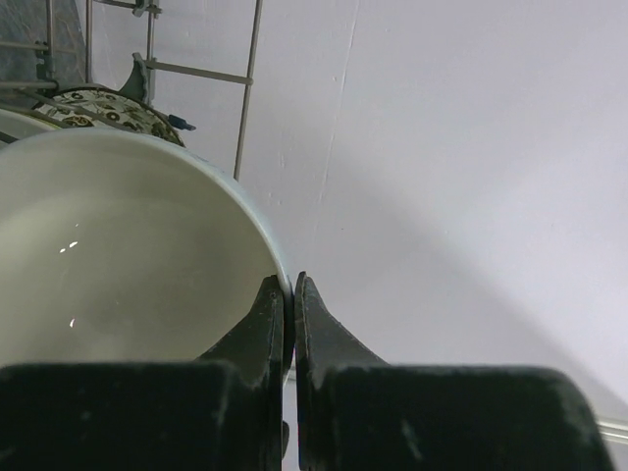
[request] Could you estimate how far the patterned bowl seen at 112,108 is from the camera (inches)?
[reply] 11.0 inches.
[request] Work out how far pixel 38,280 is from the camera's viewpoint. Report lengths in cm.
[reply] 15.9 centimeters.
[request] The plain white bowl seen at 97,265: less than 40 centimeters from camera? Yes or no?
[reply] Yes.
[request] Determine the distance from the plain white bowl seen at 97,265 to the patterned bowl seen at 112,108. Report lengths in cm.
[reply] 15.2 centimeters.
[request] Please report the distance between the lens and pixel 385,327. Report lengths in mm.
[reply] 647 millimeters.
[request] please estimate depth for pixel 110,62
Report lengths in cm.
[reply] 36.9 centimeters.
